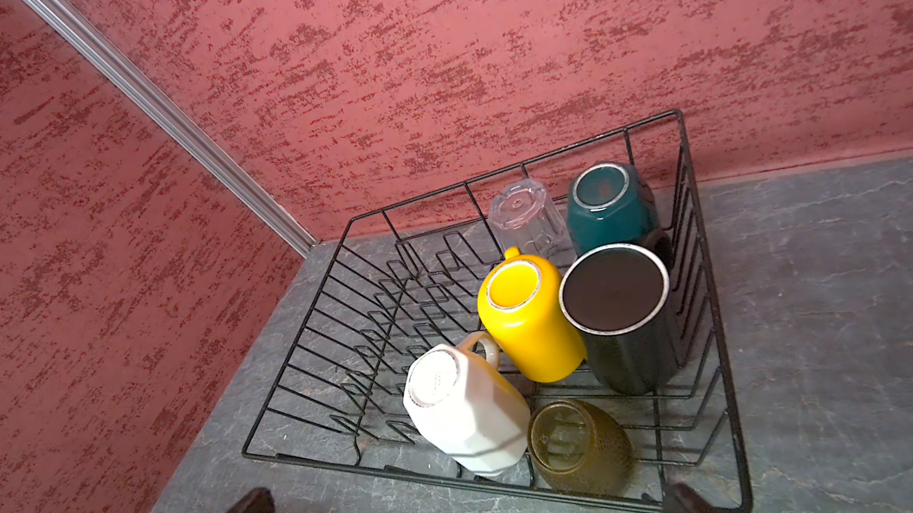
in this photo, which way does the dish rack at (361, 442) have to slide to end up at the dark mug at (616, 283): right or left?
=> right
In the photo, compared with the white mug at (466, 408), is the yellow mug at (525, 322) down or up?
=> up
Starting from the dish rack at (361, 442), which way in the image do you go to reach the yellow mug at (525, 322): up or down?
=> up
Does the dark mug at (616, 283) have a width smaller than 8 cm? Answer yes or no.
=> Yes.
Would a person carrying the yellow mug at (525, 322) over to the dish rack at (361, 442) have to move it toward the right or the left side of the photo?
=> left
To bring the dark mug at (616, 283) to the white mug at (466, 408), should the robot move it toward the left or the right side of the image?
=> left
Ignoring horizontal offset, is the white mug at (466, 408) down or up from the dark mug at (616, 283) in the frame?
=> down
